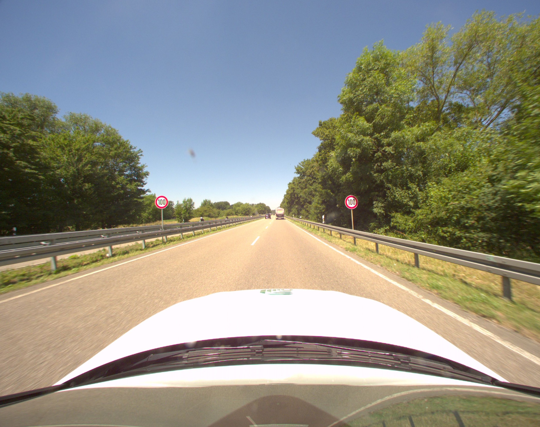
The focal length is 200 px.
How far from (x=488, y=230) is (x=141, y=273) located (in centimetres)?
941

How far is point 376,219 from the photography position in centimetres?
1249

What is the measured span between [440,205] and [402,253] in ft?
6.71

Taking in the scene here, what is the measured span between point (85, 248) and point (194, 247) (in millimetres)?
3916

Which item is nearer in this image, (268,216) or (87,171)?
(87,171)

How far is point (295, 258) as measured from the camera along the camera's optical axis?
693 centimetres

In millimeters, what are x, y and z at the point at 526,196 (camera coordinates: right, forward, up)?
(5039, 4027, 317)

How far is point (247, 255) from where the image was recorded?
24.6 feet

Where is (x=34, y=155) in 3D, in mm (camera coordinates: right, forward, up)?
(-21367, 18038, 4985)

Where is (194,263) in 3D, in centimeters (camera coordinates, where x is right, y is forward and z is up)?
(-254, 650, -161)

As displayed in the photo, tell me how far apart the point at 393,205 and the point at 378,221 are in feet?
5.32

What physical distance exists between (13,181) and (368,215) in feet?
109

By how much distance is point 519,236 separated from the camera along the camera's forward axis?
15.8 feet

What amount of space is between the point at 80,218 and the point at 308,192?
1252 inches

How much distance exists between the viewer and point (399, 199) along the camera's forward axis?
9.24 m

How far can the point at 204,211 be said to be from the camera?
7347cm

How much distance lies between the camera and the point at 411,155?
9.15 metres

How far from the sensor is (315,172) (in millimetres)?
25157

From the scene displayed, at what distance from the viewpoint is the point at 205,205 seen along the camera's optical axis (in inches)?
3041

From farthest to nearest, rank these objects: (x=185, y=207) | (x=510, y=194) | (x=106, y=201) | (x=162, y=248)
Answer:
(x=185, y=207) > (x=106, y=201) > (x=162, y=248) > (x=510, y=194)

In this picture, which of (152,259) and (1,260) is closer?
(1,260)

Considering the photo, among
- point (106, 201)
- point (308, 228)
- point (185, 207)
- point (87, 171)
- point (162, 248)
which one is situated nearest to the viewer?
point (162, 248)
